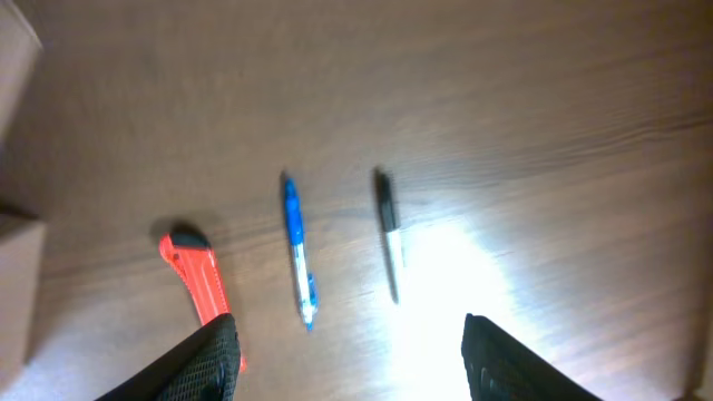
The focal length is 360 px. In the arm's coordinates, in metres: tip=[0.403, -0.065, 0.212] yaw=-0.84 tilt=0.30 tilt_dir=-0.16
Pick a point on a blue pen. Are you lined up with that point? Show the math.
Blue pen: at (308, 301)
Where the gripper would land: (292, 181)
Error right in the image ~ 0.010 m
Error up in the image ~ -0.111 m
Image right, in the arm's axes = (cos(yaw), sin(yaw)) = (cos(-0.84), sin(-0.84)) = (0.667, -0.745)
Image up, in the arm's axes = (-sin(yaw), cos(yaw)) = (0.745, 0.667)
Move = error right * image right + error up * image up = 0.010 * (0.667, -0.745) + (-0.111) * (0.745, 0.667) = (-0.076, -0.081) m
Target = tip + move = (0.403, -0.065) + (-0.076, -0.081) = (0.327, -0.146) m
Length of the move = sqrt((-0.076)**2 + (-0.081)**2) = 0.111 m
Lined up (within 0.02 m)? 0.111 >= 0.02, so no
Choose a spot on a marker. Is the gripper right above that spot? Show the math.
Marker: at (384, 196)
Where the gripper would land: (292, 181)
Error right in the image ~ 0.079 m
Error up in the image ~ -0.016 m
Image right, in the arm's axes = (cos(yaw), sin(yaw)) = (cos(-0.84), sin(-0.84)) = (0.667, -0.745)
Image up, in the arm's axes = (-sin(yaw), cos(yaw)) = (0.745, 0.667)
Move = error right * image right + error up * image up = 0.079 * (0.667, -0.745) + (-0.016) * (0.745, 0.667) = (0.041, -0.070) m
Target = tip + move = (0.403, -0.065) + (0.041, -0.070) = (0.444, -0.135) m
Length of the move = sqrt(0.041**2 + (-0.070)**2) = 0.081 m
Lined up (within 0.02 m)? 0.081 >= 0.02, so no
